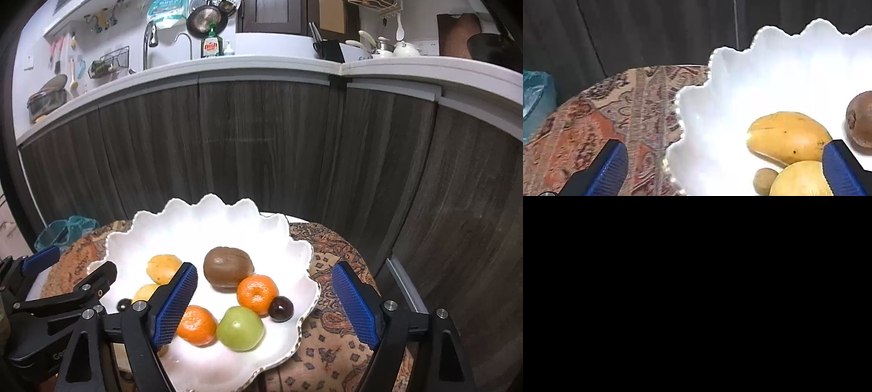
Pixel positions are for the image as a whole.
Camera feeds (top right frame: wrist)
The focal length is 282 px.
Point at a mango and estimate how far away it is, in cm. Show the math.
Location: (787, 137)
Opposite edges: (778, 163), (798, 113)
Size in the image = √((798 − 778)² + (163 − 113)²) = 54 px
Physical size ≈ 4.6 cm
Distance = focal length × physical size ÷ size in the image = 282 × 4.6 ÷ 54 = 24.0 cm
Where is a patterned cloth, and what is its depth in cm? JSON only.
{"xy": [636, 122], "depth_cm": 29.5}
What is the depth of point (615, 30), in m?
0.696
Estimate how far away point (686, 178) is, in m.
0.184
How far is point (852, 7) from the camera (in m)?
0.663
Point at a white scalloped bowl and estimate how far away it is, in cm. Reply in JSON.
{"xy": [819, 49], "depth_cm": 30.0}
